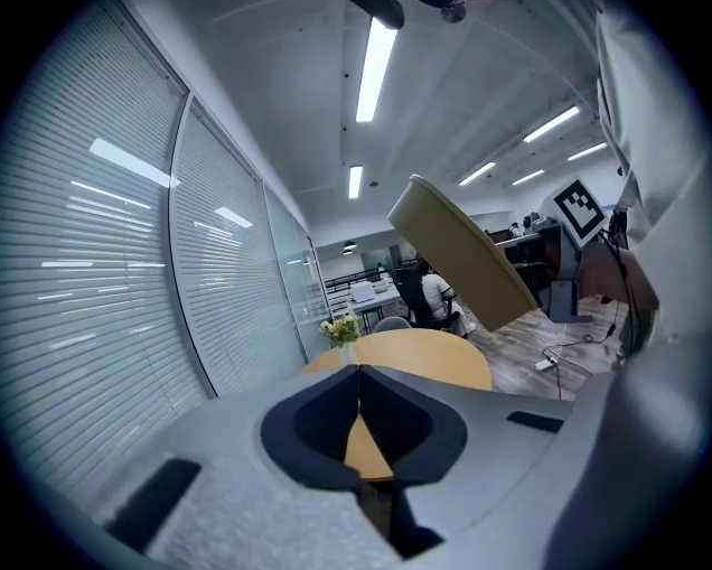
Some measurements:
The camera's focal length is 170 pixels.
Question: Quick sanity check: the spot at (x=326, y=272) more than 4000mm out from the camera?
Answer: Yes

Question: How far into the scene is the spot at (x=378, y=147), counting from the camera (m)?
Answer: About 3.147m

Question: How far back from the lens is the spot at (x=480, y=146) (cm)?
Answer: About 315.6cm

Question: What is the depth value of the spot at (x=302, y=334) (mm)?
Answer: About 1757mm

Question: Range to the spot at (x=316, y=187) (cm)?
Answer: About 400.5cm

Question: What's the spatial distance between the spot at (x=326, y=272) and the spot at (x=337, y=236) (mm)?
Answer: About 1585mm

